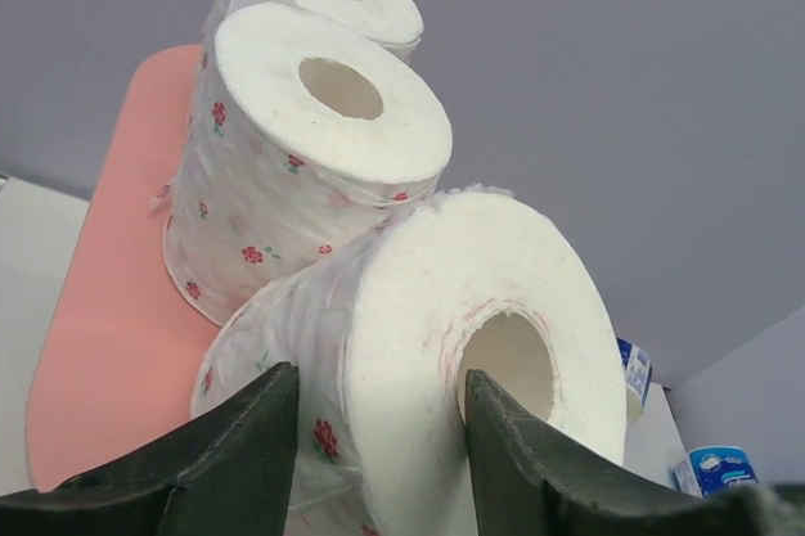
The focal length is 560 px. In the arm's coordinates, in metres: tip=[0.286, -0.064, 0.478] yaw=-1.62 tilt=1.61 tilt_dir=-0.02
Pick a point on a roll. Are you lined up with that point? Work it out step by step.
Roll: at (318, 147)
Going straight down, the gripper lands at: (381, 378)
Gap right in the picture ≈ -0.029 m
Gap up in the picture ≈ 0.090 m
Picture right, in the arm's axes = (cos(yaw), sin(yaw)) = (cos(-1.62), sin(-1.62)) = (-0.049, -0.999)
Picture up, in the arm's axes = (-sin(yaw), cos(yaw)) = (0.999, -0.049)
Move = gap right × picture right + gap up × picture up = -0.029 × (-0.049, -0.999) + 0.090 × (0.999, -0.049) = (0.091, 0.025) m
Target = tip + move = (0.286, -0.064) + (0.091, 0.025) = (0.377, -0.039) m
Distance to move = √(0.091² + 0.025²) = 0.094 m
Lined up (within 0.02 m)? 0.094 ≥ 0.02, so no
